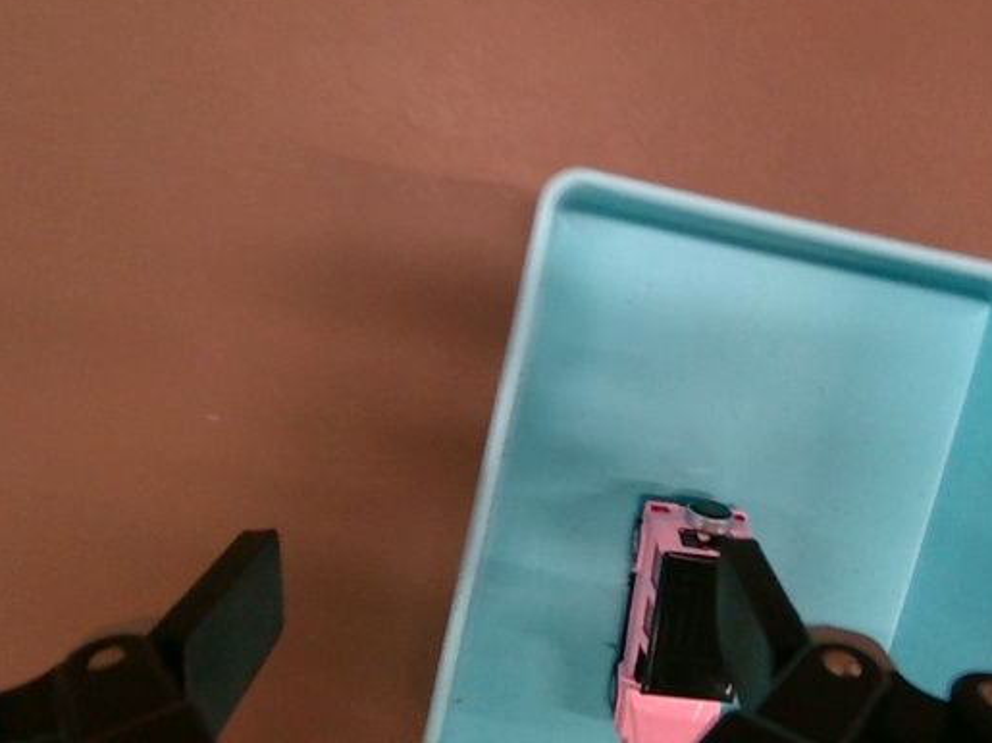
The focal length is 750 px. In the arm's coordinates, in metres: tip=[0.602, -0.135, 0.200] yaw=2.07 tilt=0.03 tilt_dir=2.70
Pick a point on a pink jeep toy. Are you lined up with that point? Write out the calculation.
Pink jeep toy: pixel (659, 580)
Spot straight below the gripper: (515, 423)
Offset right in the picture ≈ 0.061 m
Offset up in the picture ≈ -0.085 m
Picture right, in the arm's axes = (cos(yaw), sin(yaw)) = (cos(2.07), sin(2.07)) = (-0.479, 0.878)
Picture up, in the arm's axes = (-sin(yaw), cos(yaw)) = (-0.878, -0.479)
Move = offset right × picture right + offset up × picture up = 0.061 × (-0.479, 0.878) + (-0.085) × (-0.878, -0.479) = (0.045, 0.094) m
Goal = tip + move = (0.602, -0.135) + (0.045, 0.094) = (0.647, -0.041) m
Length of the move = √(0.045² + 0.094²) = 0.104 m
Lined up (within 0.02 m)? 0.104 ≥ 0.02, so no
